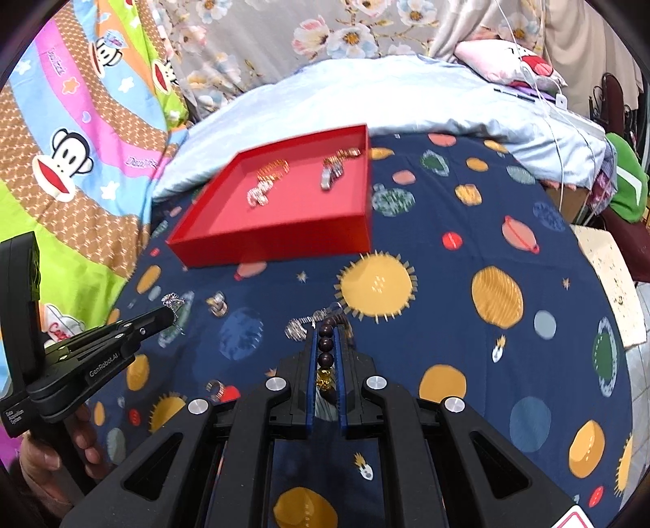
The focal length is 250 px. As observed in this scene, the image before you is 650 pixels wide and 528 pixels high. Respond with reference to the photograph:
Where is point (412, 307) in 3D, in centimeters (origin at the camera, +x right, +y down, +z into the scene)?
(6.9, 2.7, 19.3)

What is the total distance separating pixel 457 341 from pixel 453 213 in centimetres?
14.5

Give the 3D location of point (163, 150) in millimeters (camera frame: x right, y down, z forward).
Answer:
(-493, -372, 579)

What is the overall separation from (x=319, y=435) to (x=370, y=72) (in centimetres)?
105.7

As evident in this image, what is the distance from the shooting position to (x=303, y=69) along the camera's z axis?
860 mm

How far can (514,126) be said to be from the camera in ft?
1.02

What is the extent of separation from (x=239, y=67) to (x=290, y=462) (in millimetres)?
1333

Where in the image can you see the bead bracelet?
(326, 353)

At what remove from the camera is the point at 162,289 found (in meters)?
0.29

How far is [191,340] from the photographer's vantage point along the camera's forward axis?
229 millimetres

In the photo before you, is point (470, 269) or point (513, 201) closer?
point (470, 269)

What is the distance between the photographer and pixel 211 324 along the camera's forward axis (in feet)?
0.77

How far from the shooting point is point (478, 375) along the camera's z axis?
0.14 metres

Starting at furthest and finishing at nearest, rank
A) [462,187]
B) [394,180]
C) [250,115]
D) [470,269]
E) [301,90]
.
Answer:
[301,90]
[250,115]
[394,180]
[462,187]
[470,269]

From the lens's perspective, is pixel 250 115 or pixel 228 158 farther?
pixel 250 115

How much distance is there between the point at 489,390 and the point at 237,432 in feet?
0.54

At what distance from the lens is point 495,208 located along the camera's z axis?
23.4 cm

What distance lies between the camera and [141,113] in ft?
1.77
